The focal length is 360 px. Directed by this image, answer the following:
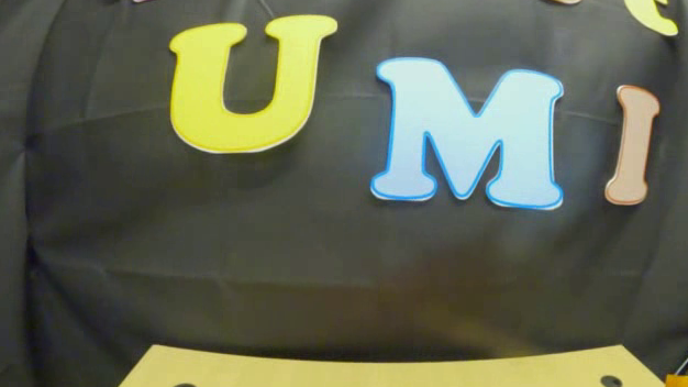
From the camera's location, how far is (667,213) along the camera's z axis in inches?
25.44

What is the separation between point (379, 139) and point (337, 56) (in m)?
0.223

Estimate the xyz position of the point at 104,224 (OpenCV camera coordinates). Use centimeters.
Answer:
(-57.0, 5.2, 69.6)

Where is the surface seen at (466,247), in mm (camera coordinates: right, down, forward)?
(249, 121, 674)

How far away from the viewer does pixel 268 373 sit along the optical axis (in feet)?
2.081

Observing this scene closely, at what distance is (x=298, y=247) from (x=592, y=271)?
27.03 inches

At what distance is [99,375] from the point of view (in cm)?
70.9

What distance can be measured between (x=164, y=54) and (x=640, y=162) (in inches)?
46.01

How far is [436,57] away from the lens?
0.675 metres

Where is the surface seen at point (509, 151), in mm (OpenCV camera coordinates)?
(334, -111, 666)

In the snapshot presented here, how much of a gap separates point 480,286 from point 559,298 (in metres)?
0.217

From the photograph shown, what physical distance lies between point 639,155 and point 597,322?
499 mm

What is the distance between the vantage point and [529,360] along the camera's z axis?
25.34 inches

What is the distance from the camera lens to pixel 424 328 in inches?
26.98

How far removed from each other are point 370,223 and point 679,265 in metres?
0.909

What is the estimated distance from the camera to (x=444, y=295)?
67.9 centimetres

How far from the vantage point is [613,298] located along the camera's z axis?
0.665 m

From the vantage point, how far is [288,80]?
0.697m
